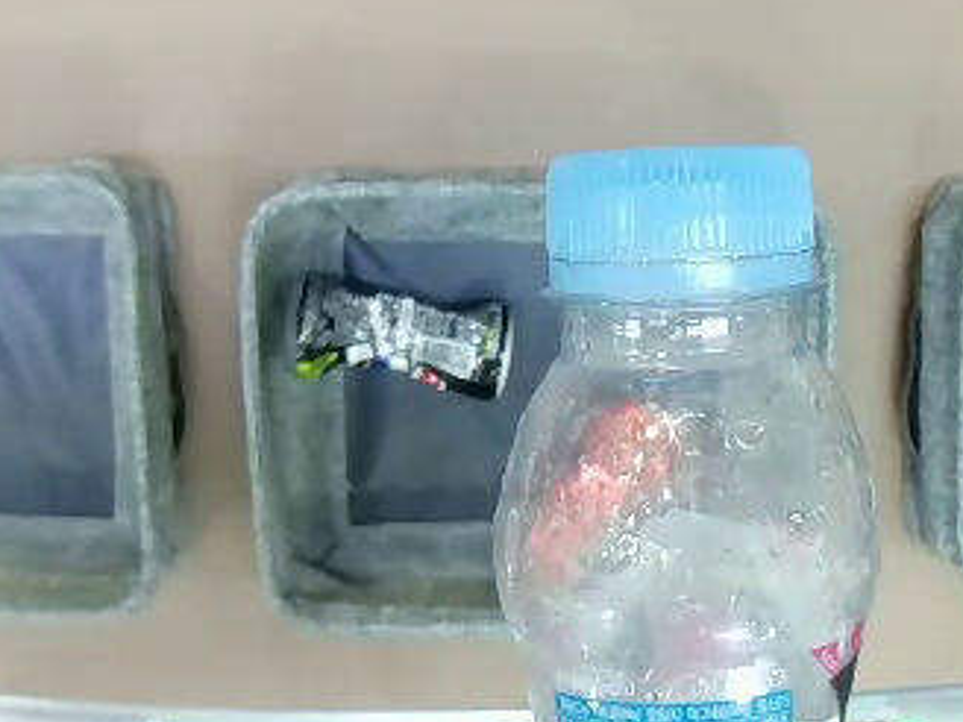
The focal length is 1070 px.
(1) The bottle vs the blue cap at (700, 221): which is smaller in real life?
Solution: The blue cap
(2) Which side of the image should the blue cap at (700, 221) move toward to become horizontally centred?
Solution: Left
(3) Considering only horizontal position, should the bottle be moved right or left to be centred in the frame?
Solution: Left
(4) On the screen, which way vertically is the blue cap at (700, 221) from the bottle? Up or down?
Solution: Up
